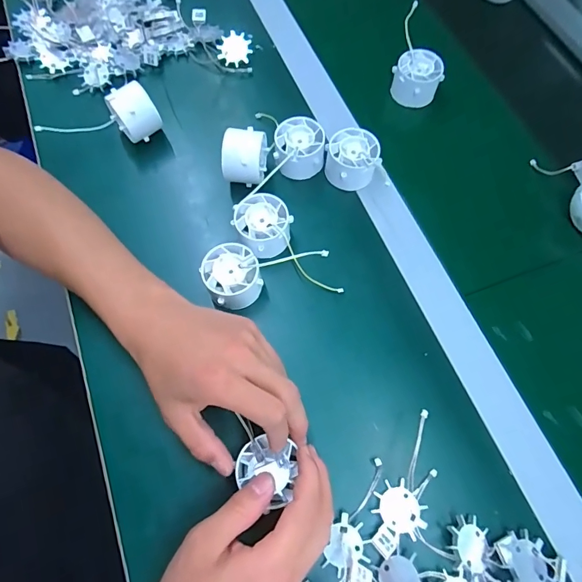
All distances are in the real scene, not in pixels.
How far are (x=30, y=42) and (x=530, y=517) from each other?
0.690m

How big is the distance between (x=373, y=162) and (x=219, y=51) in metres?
0.241

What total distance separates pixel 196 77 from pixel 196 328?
13.23 inches

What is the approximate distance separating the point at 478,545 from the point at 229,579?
0.589 feet

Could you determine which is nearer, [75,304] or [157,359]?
[157,359]

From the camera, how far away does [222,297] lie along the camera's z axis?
349mm

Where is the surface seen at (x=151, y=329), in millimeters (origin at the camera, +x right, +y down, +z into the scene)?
(-100, 28, 293)

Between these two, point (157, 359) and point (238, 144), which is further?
point (238, 144)

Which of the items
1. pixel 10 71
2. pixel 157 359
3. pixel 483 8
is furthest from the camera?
pixel 10 71

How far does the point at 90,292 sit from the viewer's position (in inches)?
12.55

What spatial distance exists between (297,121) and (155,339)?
25.6 centimetres

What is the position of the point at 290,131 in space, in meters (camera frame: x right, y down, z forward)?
(0.000, -0.158, 0.402)

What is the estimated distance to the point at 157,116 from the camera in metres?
0.417

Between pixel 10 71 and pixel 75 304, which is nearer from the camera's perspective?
pixel 75 304

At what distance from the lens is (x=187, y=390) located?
0.890 feet

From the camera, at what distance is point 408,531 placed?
0.971 feet

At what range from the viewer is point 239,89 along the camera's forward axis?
1.537 ft

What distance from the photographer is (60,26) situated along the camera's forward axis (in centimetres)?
48.1

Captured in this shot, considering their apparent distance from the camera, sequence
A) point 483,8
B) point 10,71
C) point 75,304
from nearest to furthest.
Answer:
point 75,304 → point 483,8 → point 10,71

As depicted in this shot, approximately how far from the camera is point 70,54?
1.541 feet

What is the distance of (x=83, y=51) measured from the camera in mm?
471

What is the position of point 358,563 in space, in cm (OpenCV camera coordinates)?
(4.8, 19.2, 28.6)

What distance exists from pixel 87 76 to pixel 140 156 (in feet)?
0.378
